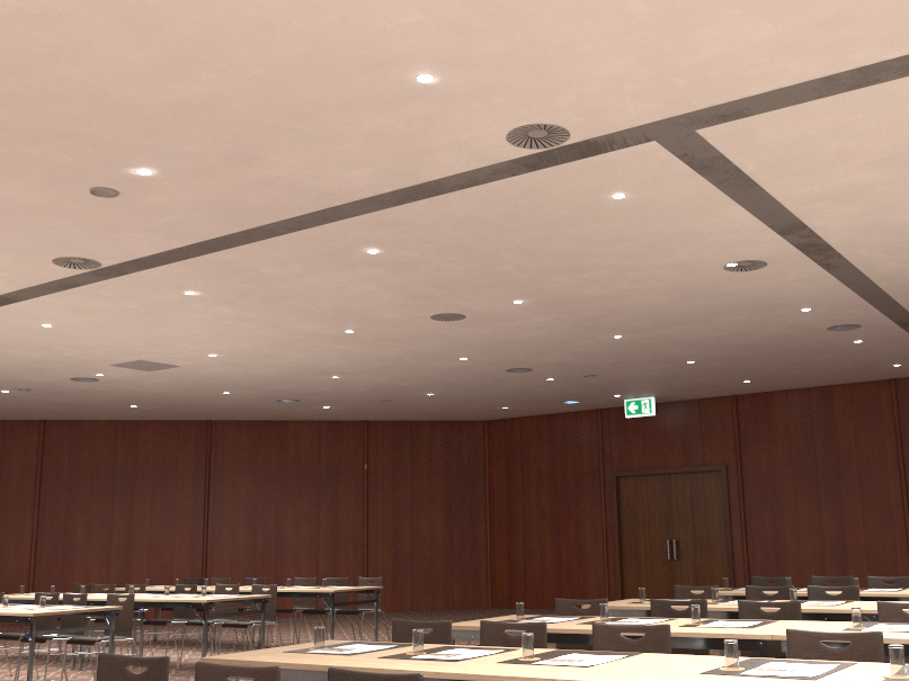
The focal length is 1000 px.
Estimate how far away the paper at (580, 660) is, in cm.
449.7
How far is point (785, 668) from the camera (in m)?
4.00
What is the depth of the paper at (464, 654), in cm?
485.1
